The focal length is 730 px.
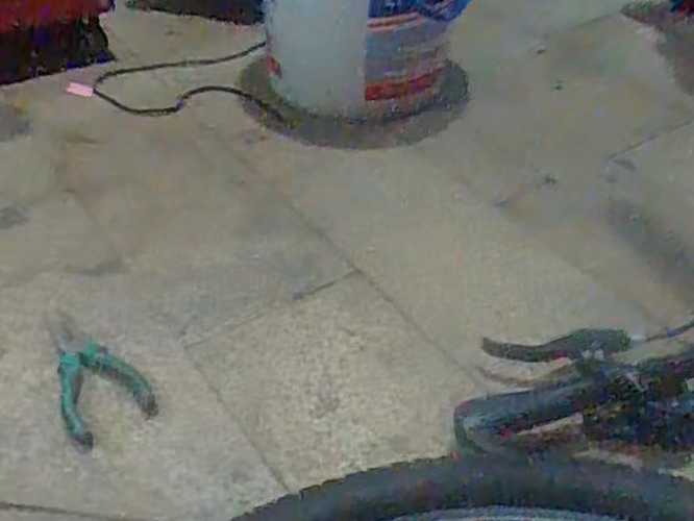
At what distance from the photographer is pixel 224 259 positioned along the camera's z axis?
0.771 meters

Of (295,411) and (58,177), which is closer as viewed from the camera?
(295,411)

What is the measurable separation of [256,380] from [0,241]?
34.1 centimetres

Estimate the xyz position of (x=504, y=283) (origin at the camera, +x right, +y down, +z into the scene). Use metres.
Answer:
(0.165, 0.024, 0.761)

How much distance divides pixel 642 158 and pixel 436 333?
0.464m

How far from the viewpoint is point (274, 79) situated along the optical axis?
1046 millimetres

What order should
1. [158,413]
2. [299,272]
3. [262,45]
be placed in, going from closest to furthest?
[158,413] < [299,272] < [262,45]

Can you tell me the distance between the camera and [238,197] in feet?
2.846

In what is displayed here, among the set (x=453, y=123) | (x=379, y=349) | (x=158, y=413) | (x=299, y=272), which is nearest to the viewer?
(x=158, y=413)

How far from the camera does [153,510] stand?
0.550m

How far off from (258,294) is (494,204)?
32.9 cm

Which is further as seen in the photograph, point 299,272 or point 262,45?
point 262,45

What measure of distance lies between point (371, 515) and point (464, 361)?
0.717 feet

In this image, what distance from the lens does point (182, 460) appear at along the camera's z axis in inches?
23.01

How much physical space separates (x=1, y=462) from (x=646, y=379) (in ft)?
1.730

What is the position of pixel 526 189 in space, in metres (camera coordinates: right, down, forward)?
(0.223, -0.089, 0.905)

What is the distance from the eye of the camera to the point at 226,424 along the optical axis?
0.614 m

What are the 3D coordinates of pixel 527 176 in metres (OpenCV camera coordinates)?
(0.230, -0.107, 0.926)

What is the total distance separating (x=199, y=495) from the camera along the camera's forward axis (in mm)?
561

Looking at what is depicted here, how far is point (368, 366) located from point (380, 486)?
0.559ft

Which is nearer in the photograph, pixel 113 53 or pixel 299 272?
pixel 299 272

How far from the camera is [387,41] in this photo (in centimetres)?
99.2

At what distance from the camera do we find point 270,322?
70.2cm
